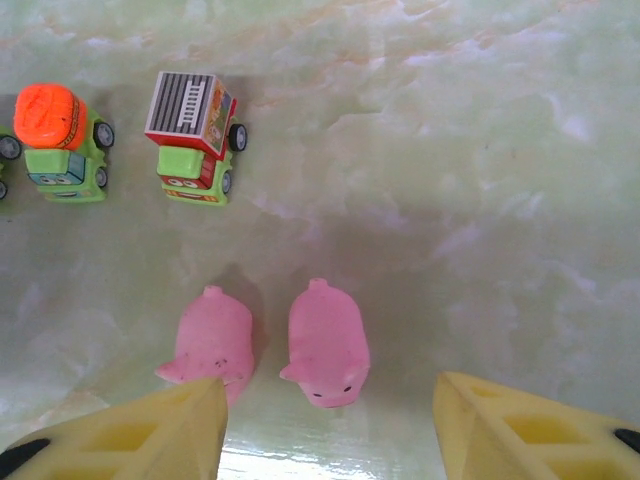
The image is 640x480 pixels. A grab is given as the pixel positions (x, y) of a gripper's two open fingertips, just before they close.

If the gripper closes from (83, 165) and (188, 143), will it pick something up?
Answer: No

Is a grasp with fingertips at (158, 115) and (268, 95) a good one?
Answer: Yes

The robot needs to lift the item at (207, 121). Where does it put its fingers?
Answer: [[208, 233], [229, 77]]

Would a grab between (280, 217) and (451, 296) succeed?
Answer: No

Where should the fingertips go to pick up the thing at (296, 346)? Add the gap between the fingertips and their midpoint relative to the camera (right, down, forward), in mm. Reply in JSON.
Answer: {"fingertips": [[268, 337], [396, 341]], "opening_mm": 53, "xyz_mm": [3, 41, 161]}

